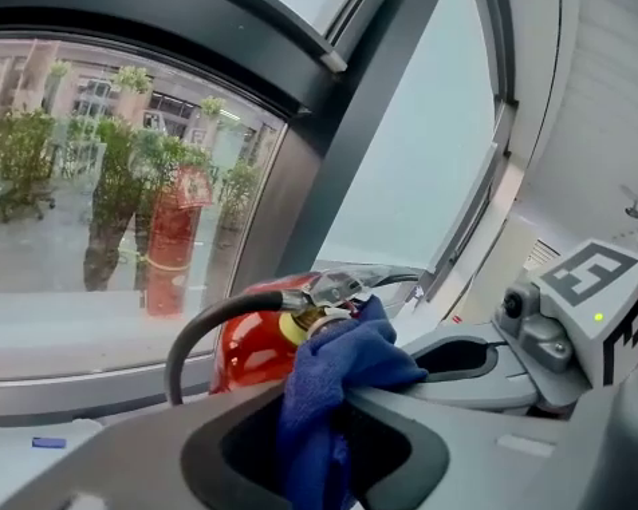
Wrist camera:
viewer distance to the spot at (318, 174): 264 mm.
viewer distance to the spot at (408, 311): 1496 mm.
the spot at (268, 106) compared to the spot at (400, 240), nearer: The spot at (268, 106).
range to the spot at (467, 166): 1120 mm.
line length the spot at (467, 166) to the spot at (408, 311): 1113 mm.
